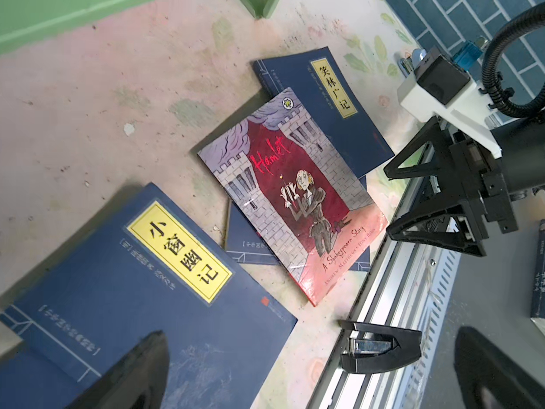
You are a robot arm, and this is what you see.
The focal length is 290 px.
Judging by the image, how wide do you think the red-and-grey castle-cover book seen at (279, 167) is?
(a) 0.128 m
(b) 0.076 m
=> a
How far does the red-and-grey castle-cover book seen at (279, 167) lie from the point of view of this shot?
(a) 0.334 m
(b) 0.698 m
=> a
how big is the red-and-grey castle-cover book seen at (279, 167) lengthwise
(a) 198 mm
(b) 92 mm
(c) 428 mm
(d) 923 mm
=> a
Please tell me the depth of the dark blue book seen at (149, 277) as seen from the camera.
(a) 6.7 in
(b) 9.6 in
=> b
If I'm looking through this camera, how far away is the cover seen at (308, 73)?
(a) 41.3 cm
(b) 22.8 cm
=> a
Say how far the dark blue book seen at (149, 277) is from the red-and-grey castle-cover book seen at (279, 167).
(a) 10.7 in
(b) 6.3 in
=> b
